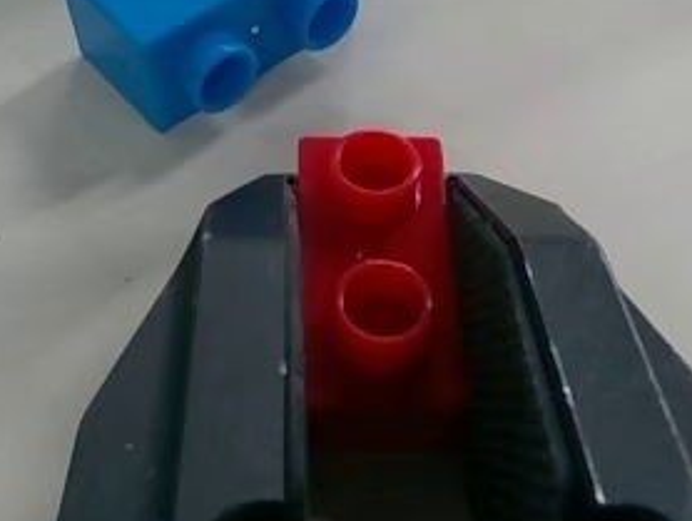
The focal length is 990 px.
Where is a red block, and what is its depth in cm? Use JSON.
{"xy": [384, 342], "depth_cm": 7.9}
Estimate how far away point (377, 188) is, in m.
0.098
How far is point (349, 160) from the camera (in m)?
0.097
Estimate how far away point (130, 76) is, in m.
0.118
